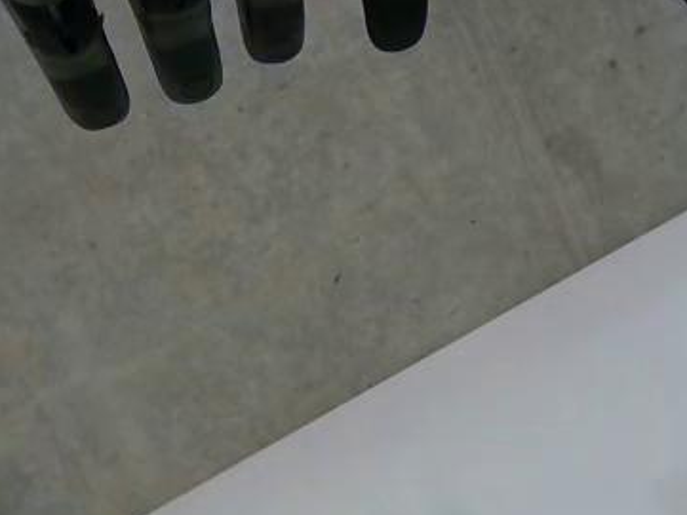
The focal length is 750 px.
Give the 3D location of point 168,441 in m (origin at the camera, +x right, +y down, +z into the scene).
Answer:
(-0.151, 0.161, 0.653)

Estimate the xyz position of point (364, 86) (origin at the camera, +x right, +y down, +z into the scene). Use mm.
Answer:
(19, -142, 646)

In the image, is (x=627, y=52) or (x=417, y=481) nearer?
(x=417, y=481)

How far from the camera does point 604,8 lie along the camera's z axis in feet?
2.175

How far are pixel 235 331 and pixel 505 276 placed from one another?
0.245m

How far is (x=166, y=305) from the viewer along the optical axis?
2.111ft

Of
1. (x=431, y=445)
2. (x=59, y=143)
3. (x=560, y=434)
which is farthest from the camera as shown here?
(x=59, y=143)

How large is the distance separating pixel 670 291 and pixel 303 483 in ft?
0.977

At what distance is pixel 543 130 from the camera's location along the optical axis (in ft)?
2.184

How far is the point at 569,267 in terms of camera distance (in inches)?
26.66

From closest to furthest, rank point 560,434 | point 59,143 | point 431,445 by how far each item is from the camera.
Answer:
1. point 560,434
2. point 431,445
3. point 59,143

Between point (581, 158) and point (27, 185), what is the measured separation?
467 millimetres

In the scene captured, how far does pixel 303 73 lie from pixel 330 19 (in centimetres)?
4.8

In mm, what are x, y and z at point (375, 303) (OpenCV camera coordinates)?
(29, 41, 662)

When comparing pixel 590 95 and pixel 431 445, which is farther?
pixel 590 95

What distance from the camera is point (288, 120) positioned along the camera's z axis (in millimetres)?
641

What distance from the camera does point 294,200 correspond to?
2.124ft

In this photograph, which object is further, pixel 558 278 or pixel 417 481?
pixel 558 278

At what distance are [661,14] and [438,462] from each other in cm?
46.9

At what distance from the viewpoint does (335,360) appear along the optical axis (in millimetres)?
663

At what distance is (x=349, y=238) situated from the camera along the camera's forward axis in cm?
65.5

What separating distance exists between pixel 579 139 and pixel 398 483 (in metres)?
0.376

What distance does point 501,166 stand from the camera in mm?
664
